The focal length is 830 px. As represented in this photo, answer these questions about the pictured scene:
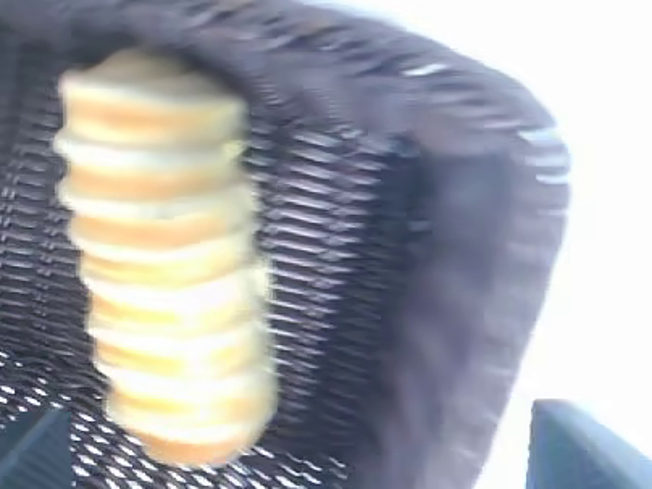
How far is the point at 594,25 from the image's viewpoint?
0.908ft

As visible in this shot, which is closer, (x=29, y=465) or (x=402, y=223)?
(x=29, y=465)

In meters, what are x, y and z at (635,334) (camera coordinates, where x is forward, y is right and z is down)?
(0.293, 0.106, 0.031)

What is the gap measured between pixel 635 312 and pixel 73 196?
7.80 inches

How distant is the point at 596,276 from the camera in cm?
29.0

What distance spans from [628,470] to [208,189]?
0.673ft

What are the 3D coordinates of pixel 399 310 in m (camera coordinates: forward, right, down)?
(0.306, 0.027, 0.024)

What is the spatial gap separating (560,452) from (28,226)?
0.845 ft

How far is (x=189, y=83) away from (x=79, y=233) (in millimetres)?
66

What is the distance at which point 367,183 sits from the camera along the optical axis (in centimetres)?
30.3

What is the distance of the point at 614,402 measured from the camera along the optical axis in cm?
29.9

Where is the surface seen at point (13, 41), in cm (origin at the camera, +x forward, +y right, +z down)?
(31.0, -11.8, -7.7)

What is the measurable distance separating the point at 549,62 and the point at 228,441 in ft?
0.567

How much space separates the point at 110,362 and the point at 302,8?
5.98 inches

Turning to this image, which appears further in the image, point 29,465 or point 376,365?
point 376,365

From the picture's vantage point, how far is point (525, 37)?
280mm

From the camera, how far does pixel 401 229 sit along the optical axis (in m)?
0.304

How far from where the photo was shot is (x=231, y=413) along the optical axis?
0.982ft

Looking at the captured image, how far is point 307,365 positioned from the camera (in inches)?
12.31

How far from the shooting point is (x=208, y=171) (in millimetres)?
282

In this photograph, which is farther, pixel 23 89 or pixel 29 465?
pixel 23 89
